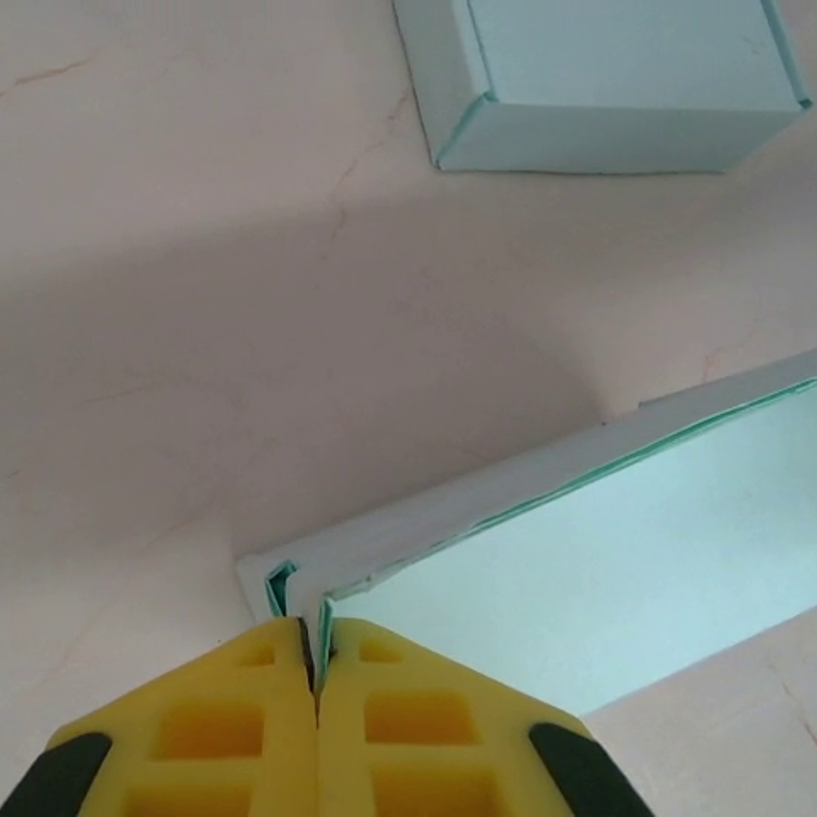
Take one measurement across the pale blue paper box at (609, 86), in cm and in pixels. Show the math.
Physical span ≈ 15.9 cm
Endpoints: (414, 86), (804, 86)
Span in the image = 804 - 414 = 390 px
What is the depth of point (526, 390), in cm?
25.0
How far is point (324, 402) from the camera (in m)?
0.23
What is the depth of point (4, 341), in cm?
20.7
